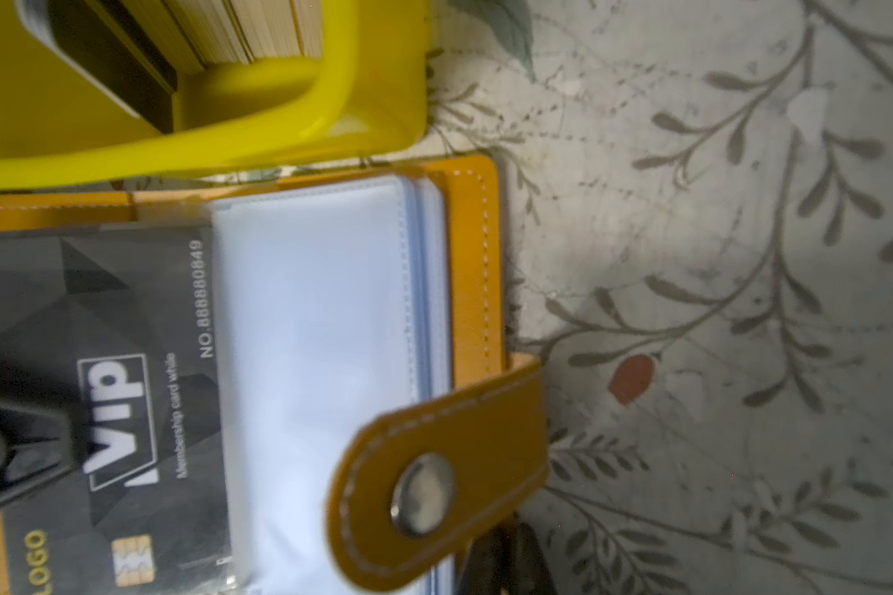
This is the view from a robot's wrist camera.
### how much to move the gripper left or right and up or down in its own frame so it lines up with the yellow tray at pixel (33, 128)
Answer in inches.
4.0 inches left, 3.1 inches up.

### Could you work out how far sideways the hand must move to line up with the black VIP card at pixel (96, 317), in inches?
3.8 inches left.

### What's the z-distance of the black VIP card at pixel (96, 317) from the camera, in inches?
4.0 inches.

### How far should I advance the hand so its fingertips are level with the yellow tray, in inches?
1.5 inches.

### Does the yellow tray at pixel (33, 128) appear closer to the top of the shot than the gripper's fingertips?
Yes.

